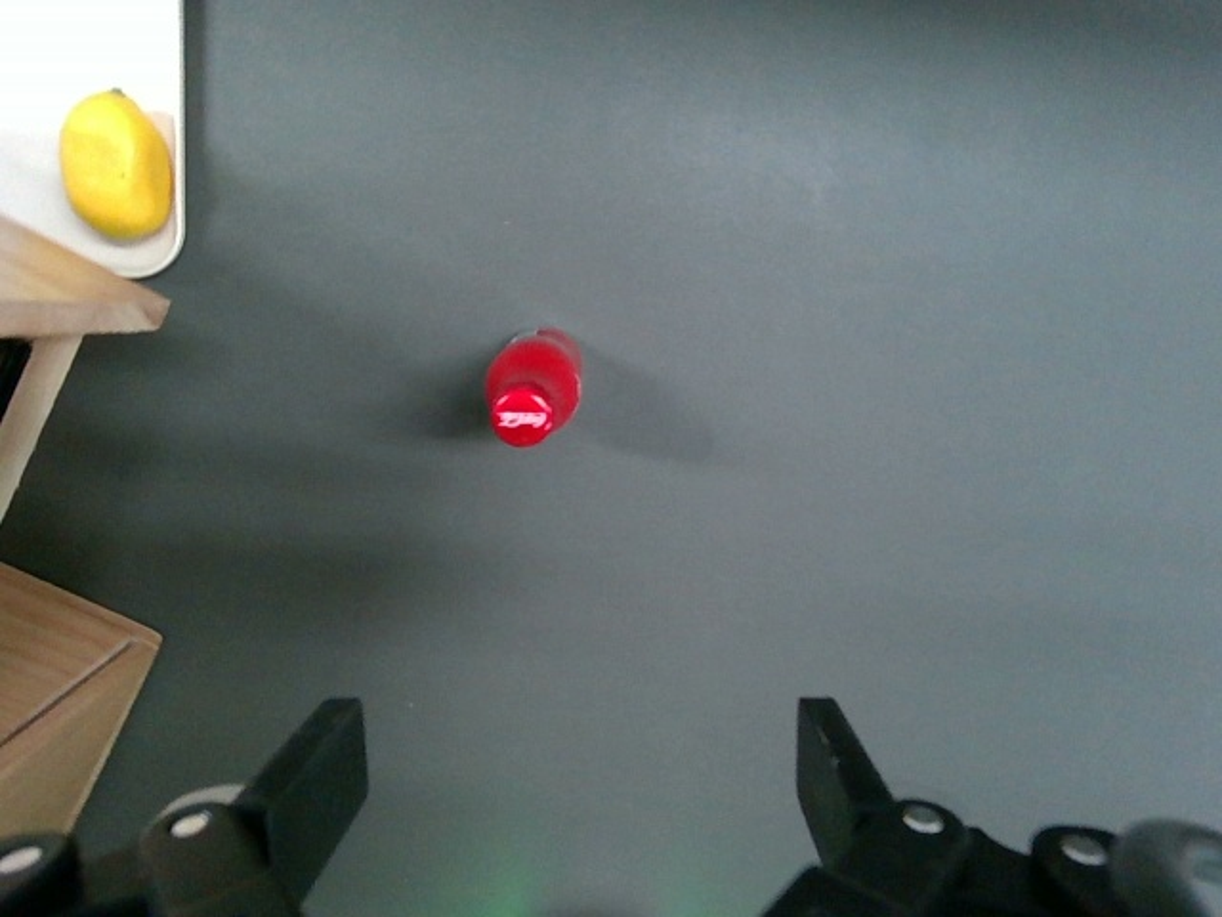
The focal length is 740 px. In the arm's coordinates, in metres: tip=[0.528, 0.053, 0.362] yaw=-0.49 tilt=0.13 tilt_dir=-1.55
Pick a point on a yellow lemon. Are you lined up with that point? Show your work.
Yellow lemon: at (117, 167)
Spot straight below the gripper: (574, 408)
Error right in the picture ~ -0.261 m
Error up in the picture ~ 0.159 m
Picture right, in the arm's axes = (cos(yaw), sin(yaw)) = (cos(-0.49), sin(-0.49)) = (0.882, -0.471)
Picture up, in the arm's axes = (-sin(yaw), cos(yaw)) = (0.471, 0.882)
Move = error right * picture right + error up * picture up = -0.261 * (0.882, -0.471) + 0.159 * (0.471, 0.882) = (-0.155, 0.263) m
Goal = tip + move = (0.528, 0.053) + (-0.155, 0.263) = (0.373, 0.316) m
Length of the move = sqrt((-0.155)**2 + 0.263**2) = 0.305 m
Lined up (within 0.02 m)? 0.305 >= 0.02, so no
